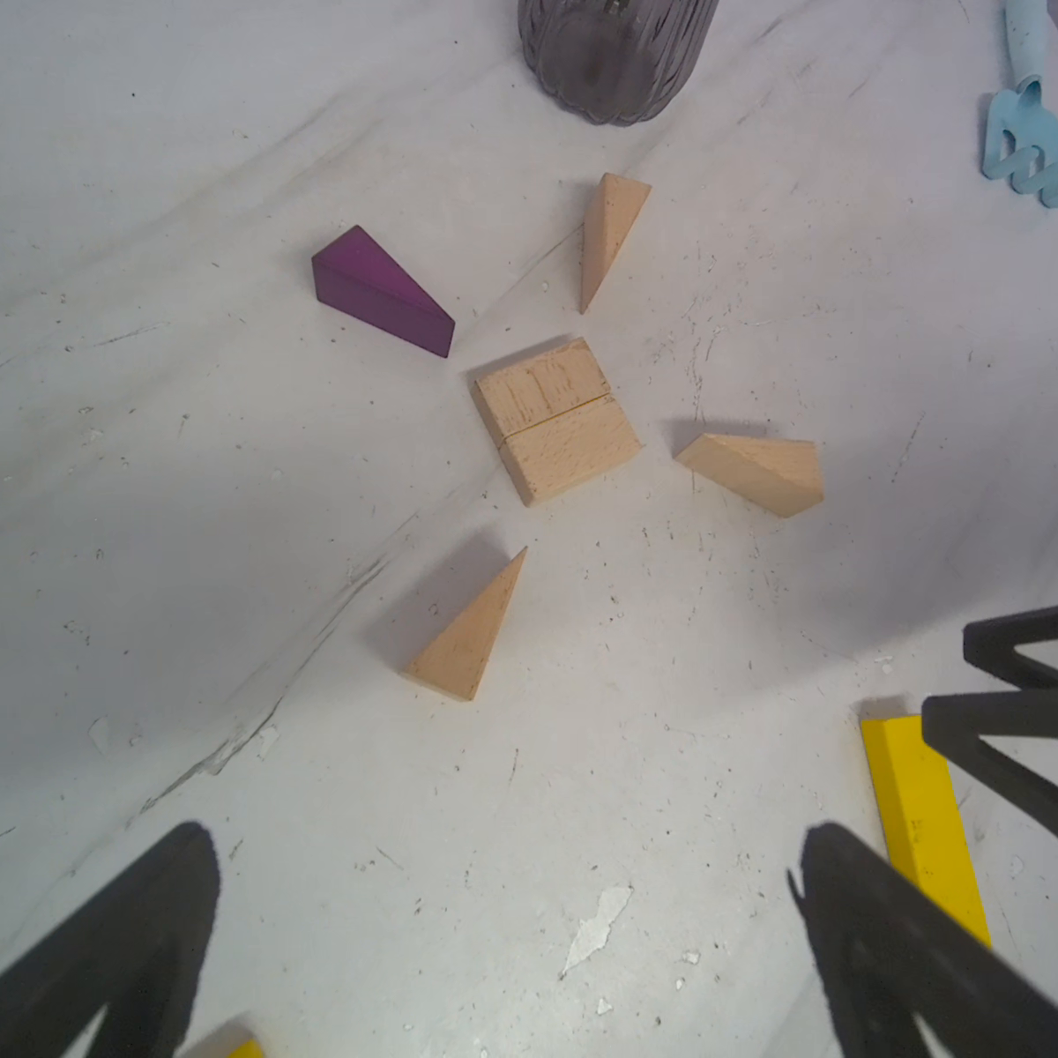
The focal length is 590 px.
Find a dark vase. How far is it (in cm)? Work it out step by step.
Location: (608, 53)
Edge pixels: (526, 62), (695, 62)
Size in pixels = 695 - 526 = 169 px
Actual size ~ 9.2 cm
Distance from the camera = focal length * actual size / size in pixels = 590 * 9.2 / 169 = 32.1 cm
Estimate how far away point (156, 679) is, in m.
0.21
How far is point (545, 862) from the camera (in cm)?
22.7
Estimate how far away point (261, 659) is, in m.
0.22
